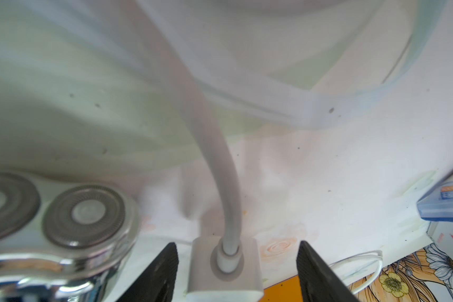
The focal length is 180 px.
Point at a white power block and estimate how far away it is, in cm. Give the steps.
Position in the image: (222, 292)
Opposite edges: (189, 276), (261, 276)
Span in the image = 261 - 189 = 72 px
Real span: about 3.6 cm
Depth = focal length * real span / span in the image = 180 * 3.6 / 72 = 9.0 cm
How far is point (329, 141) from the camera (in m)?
0.10
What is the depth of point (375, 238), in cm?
27.4
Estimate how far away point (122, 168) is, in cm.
7.3
